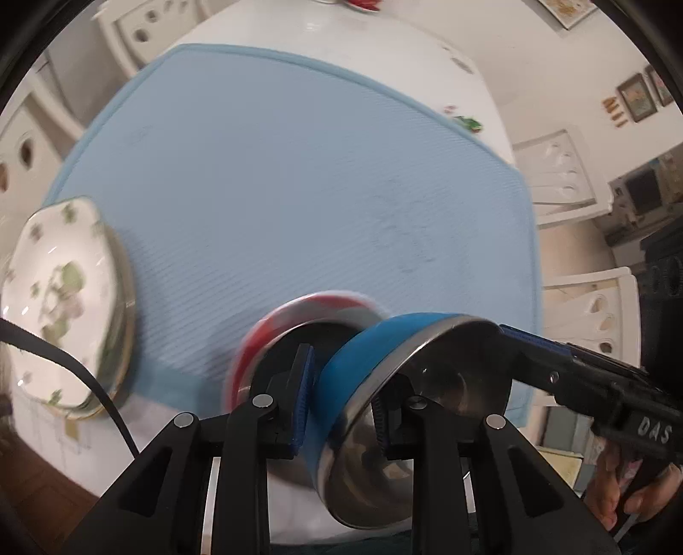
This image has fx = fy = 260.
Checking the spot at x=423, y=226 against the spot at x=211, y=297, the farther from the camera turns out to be the spot at x=423, y=226.
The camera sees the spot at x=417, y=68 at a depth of 41.8 cm.
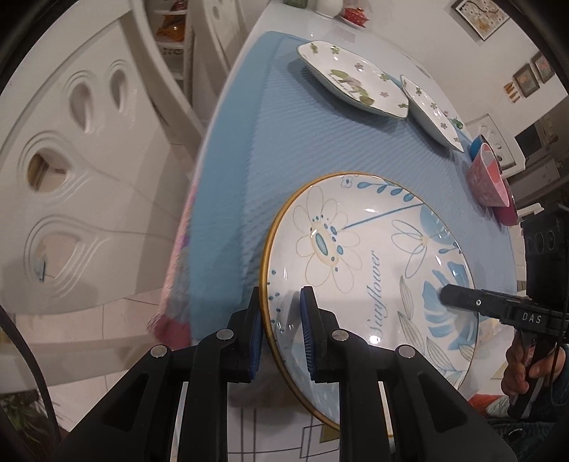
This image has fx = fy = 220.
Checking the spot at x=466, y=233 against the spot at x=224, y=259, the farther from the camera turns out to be the spot at x=466, y=233.
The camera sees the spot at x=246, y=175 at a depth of 16.7 cm.
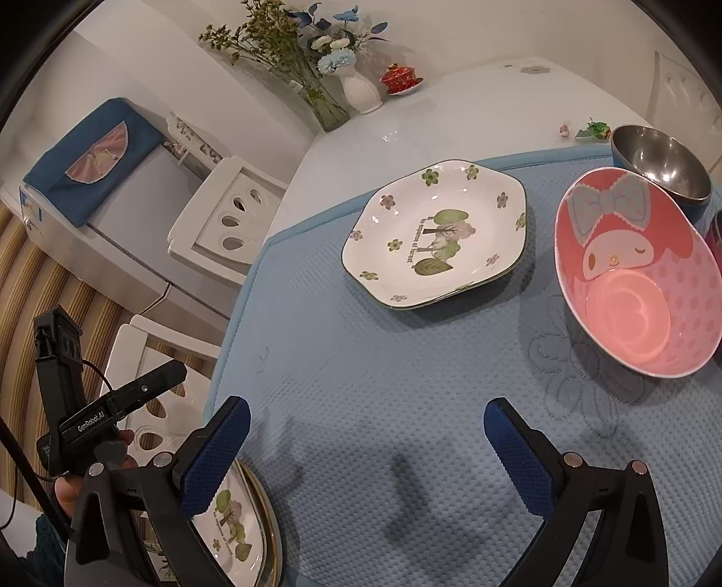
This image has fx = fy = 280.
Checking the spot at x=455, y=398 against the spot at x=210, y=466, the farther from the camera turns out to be the spot at x=455, y=398.
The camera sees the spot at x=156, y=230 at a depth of 76.5 cm.
